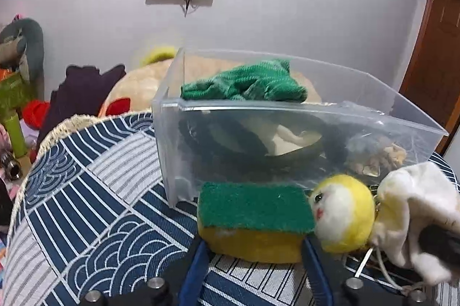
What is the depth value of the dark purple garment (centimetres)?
About 45.4 centimetres
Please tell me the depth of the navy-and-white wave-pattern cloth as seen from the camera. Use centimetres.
About 12.7 centimetres
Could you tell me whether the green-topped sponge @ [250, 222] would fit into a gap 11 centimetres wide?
Yep
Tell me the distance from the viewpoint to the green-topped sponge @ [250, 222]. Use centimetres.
About 11.0 centimetres
